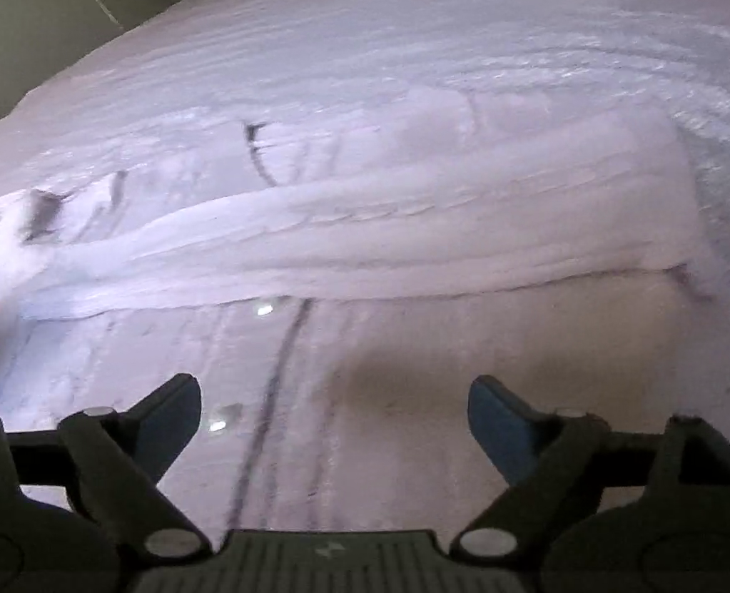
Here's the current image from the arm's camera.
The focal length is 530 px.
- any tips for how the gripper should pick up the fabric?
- pinch a raised fold and lift gently
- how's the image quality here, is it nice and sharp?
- not really, it's a bit soft and grainy with a purplish tint.
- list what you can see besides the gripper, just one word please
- clothing
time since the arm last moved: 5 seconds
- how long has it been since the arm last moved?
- 5 seconds
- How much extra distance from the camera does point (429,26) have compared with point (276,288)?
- 29 centimetres
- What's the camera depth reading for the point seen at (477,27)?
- 53 centimetres
